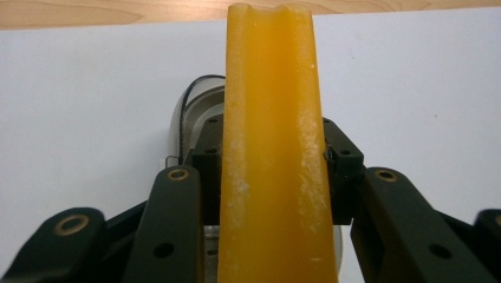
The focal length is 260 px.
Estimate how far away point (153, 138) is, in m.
0.176
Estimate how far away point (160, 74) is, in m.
0.193
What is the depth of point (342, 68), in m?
0.239
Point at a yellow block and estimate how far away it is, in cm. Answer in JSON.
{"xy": [277, 241], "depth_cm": 7.1}
